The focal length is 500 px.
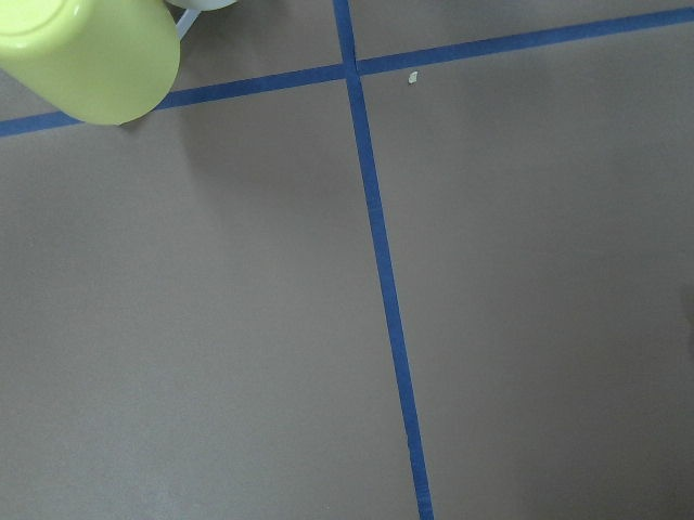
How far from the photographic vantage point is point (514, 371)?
13.72 inches

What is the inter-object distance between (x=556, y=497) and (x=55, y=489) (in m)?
0.35

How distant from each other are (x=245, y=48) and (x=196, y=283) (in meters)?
0.16

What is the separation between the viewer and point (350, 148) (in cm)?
33.2

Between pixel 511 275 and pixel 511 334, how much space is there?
0.133 ft

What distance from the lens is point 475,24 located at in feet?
1.08

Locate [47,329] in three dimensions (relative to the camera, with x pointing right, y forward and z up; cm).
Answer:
(-20.0, 33.5, -4.5)

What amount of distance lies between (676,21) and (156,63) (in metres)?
0.33

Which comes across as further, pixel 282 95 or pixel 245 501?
pixel 245 501

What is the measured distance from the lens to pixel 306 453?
0.35 metres

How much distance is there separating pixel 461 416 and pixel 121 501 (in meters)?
0.24

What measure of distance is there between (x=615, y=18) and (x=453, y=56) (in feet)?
0.36

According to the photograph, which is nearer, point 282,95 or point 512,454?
point 282,95

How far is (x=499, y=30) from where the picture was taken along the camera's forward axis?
0.33 metres

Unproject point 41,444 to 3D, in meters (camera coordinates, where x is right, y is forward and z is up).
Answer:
(-0.208, 0.341, -0.124)

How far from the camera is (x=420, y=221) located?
13.29 inches

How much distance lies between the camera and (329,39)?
0.33 meters

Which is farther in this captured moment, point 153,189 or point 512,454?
point 512,454

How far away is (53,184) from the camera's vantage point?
1.073 feet

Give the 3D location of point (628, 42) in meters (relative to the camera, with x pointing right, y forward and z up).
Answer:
(0.186, 0.333, 0.146)

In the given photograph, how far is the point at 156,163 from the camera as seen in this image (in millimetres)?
329
